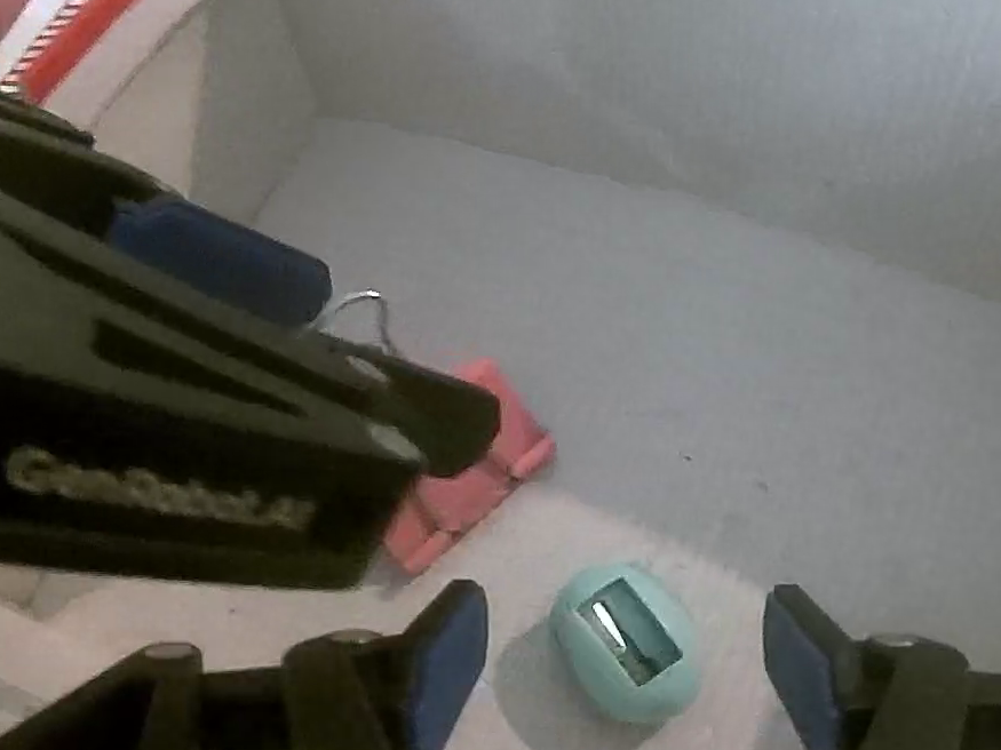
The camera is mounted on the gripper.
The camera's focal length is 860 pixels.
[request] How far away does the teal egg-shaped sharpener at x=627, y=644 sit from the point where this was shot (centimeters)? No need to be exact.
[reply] 19 centimeters
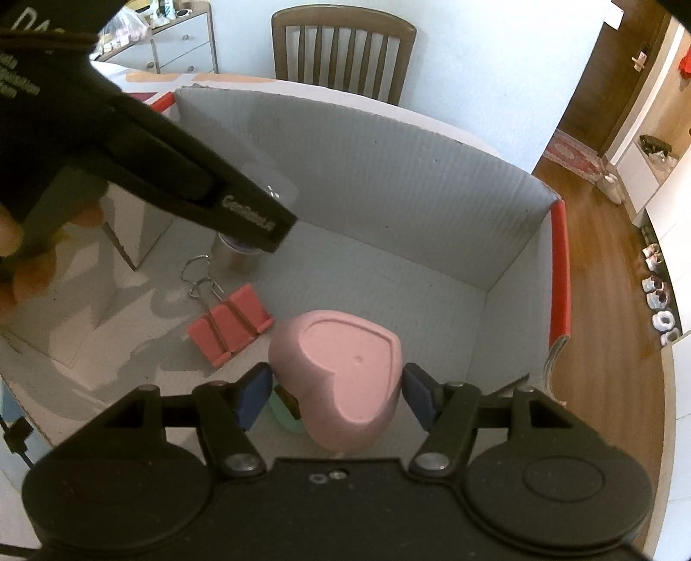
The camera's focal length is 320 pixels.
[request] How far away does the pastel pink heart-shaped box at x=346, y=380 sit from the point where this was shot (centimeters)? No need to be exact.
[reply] 12 centimeters
